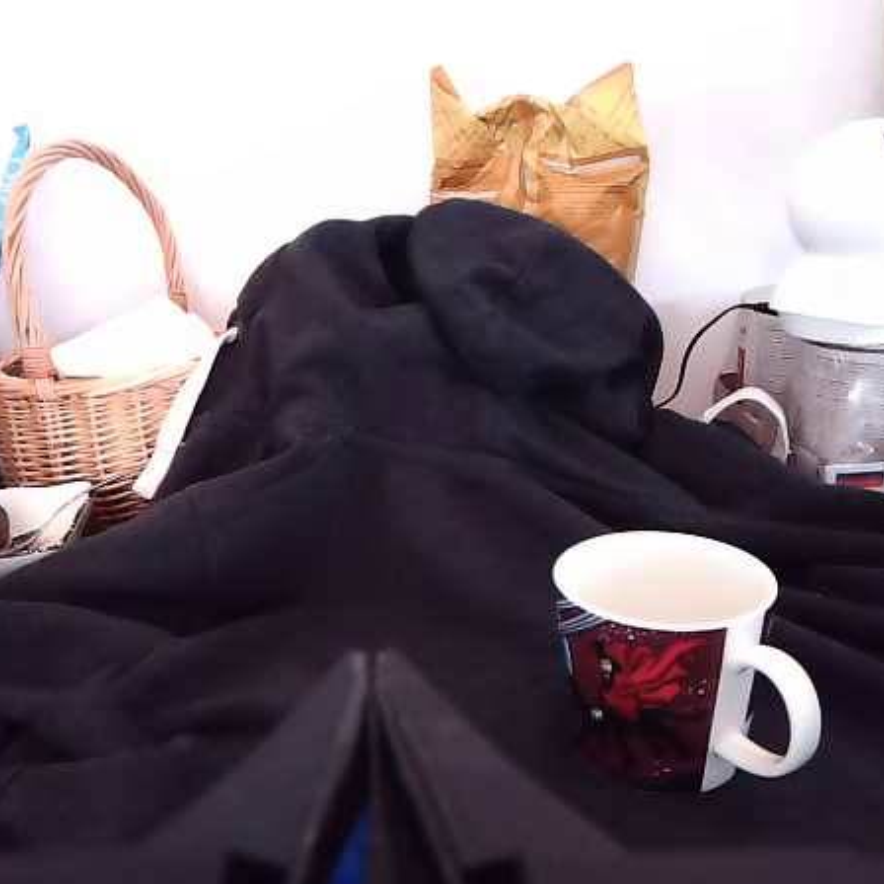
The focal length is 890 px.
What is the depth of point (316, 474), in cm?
50.2
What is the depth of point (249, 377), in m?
0.56
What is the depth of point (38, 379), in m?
0.59
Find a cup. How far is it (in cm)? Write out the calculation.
Pixel: (685, 709)
Opposite edges: (672, 534), (705, 790)
Span in the image = √((705 − 672)² + (790 − 534)²) = 258 px
Physical span ≈ 10.0 cm
Distance = focal length × physical span / span in the image = 890 × 10.0 / 258 = 34.5 cm
